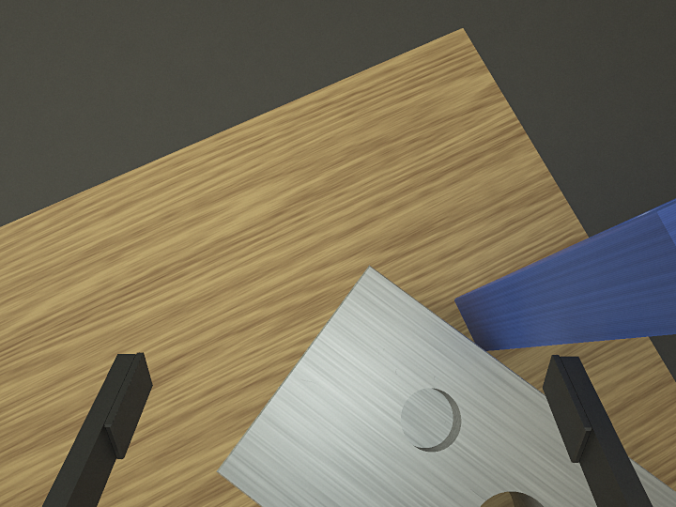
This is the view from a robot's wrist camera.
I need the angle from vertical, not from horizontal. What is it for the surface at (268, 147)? 90°
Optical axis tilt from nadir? 13°
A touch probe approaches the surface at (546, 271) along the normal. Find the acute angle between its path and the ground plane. 0°
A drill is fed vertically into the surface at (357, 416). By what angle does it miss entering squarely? 0°
